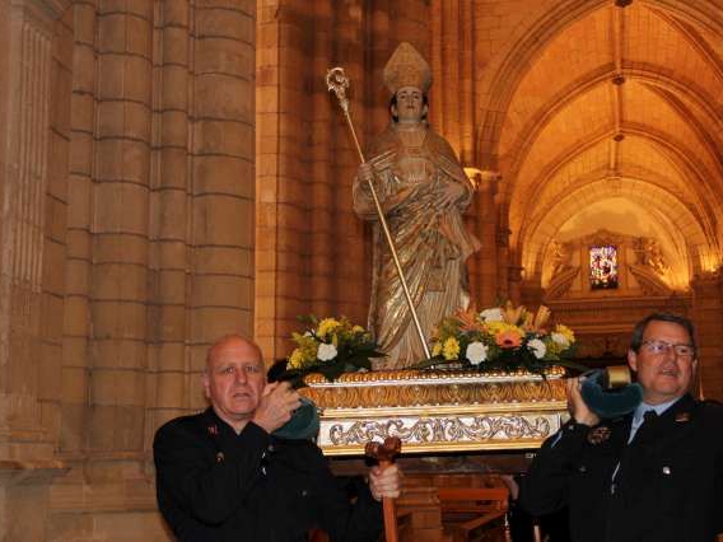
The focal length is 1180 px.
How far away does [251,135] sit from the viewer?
9435mm

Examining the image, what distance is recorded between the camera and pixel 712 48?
25.7 metres

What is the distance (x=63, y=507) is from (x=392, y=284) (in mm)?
2607

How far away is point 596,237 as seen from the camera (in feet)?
128

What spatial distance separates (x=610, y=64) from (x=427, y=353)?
23398 mm

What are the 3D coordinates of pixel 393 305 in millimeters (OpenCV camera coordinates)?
(193, 208, 7033)

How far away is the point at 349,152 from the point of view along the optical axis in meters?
14.4

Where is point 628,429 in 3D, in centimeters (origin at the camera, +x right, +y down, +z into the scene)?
(83, 49, 368)

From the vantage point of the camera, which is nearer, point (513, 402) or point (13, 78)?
point (513, 402)

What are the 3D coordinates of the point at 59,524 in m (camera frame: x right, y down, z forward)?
(-1.92, 1.62, 7.56)

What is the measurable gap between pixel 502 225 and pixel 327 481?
23.8 meters

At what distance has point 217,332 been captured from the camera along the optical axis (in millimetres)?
9001

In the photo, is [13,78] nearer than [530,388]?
No

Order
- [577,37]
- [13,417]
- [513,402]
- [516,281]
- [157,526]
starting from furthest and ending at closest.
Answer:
[516,281]
[577,37]
[157,526]
[13,417]
[513,402]

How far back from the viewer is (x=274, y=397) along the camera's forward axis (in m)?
3.58

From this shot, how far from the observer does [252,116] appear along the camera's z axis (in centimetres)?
950

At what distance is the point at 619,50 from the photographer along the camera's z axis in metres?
27.8

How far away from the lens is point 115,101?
856cm

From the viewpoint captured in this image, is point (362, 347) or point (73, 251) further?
point (73, 251)

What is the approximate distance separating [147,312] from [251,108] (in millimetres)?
1911

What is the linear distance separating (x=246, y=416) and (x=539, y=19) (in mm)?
20363

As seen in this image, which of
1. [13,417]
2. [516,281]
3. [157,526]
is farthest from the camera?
[516,281]

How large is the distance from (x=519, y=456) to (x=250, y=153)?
457 cm
